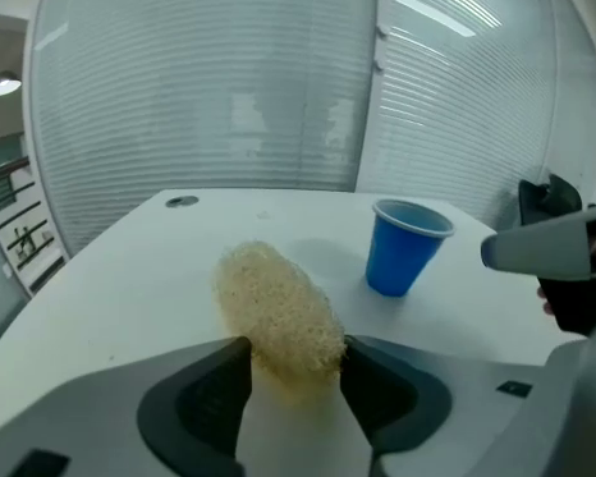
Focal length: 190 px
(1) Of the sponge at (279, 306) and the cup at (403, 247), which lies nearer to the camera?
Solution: the sponge
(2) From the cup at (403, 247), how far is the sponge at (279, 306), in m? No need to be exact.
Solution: 0.11 m
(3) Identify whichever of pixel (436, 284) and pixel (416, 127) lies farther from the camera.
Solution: pixel (416, 127)
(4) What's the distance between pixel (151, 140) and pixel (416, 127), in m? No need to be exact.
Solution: 0.70 m
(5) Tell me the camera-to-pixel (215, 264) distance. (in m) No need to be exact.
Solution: 0.19 m
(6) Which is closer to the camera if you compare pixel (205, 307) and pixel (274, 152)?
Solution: pixel (205, 307)
